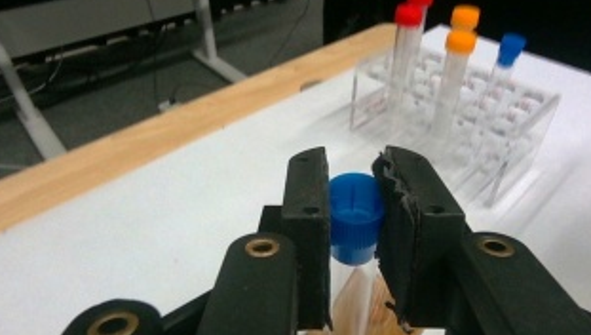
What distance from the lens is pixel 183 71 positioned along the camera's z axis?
6.069 feet

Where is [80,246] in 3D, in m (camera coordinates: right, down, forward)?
(-0.155, 0.057, 0.306)

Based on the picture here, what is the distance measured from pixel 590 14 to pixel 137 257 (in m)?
0.92

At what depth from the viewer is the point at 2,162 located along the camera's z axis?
1.38m

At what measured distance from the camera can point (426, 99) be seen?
1.086 feet

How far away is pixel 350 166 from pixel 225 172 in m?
0.11

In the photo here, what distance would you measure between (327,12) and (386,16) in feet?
0.71

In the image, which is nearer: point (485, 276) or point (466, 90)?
point (485, 276)

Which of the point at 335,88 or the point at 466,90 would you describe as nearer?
the point at 466,90

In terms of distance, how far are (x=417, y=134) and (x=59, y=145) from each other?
4.473ft

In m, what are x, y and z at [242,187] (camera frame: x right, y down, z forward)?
(-0.044, 0.017, 0.352)

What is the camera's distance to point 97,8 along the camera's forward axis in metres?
1.52

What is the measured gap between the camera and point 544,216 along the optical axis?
0.32 m

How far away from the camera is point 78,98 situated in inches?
66.59

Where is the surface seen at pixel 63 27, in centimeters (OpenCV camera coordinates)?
(-81.0, -49.0, 148.1)

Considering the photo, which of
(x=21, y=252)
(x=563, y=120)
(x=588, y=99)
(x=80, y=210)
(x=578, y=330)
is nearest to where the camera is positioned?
(x=578, y=330)

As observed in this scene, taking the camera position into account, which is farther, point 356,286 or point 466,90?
point 466,90

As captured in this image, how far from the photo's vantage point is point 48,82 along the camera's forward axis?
1717 millimetres

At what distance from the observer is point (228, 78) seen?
1.75 meters

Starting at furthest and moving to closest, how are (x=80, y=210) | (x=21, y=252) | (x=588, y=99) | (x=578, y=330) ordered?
1. (x=588, y=99)
2. (x=80, y=210)
3. (x=21, y=252)
4. (x=578, y=330)

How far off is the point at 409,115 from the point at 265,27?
202.3cm

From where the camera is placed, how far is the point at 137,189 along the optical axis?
35.2 cm

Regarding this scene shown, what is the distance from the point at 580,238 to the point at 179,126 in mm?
392
